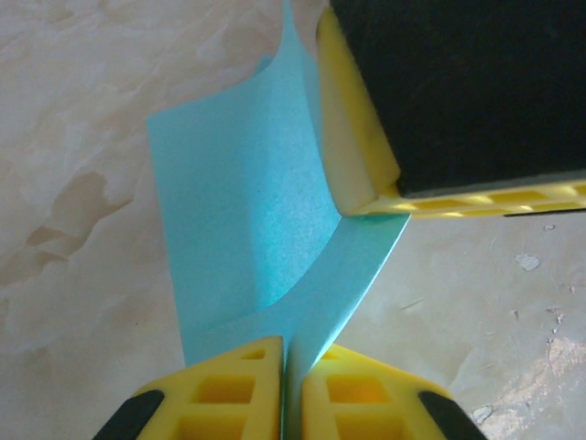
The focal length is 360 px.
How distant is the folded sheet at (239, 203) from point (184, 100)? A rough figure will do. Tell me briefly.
I'd say 0.06 metres.
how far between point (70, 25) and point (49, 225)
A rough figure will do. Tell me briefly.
It's about 0.11 metres.
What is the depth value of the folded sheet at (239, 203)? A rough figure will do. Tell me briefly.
It's 0.14 metres away.
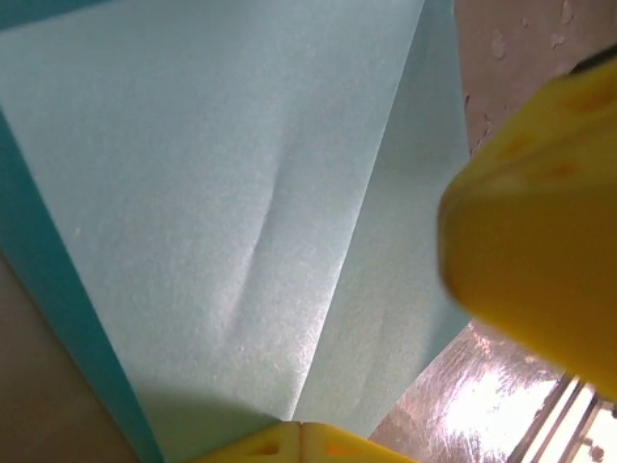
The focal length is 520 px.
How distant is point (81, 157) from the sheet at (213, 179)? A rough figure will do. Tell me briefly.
I'd say 0.02 metres.
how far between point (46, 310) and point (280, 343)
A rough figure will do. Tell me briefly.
It's about 0.04 metres.
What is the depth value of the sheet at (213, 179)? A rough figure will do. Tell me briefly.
It's 0.07 metres away.
